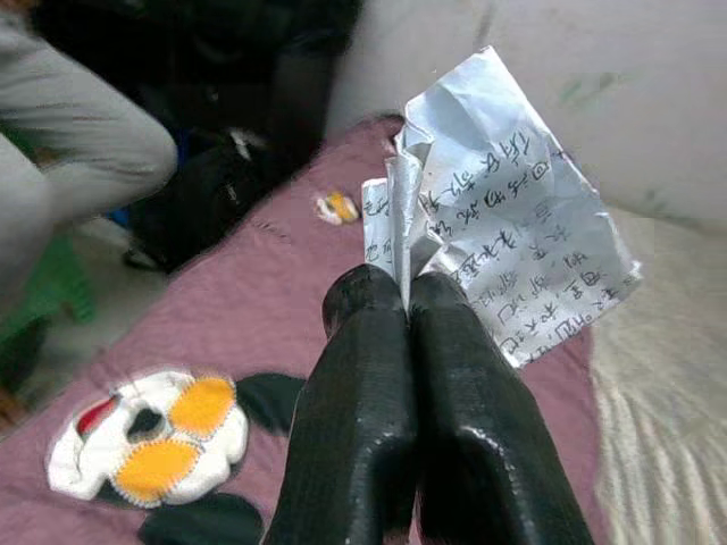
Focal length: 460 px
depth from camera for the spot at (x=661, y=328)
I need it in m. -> 0.841 m
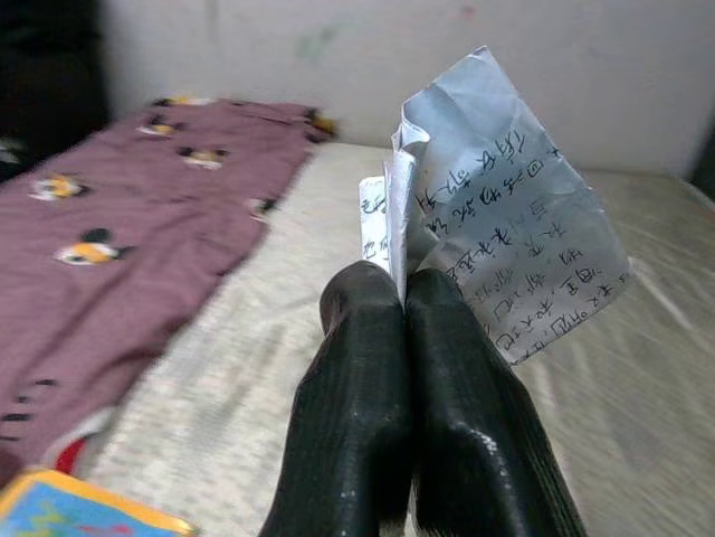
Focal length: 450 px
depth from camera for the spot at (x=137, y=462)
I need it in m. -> 0.508 m
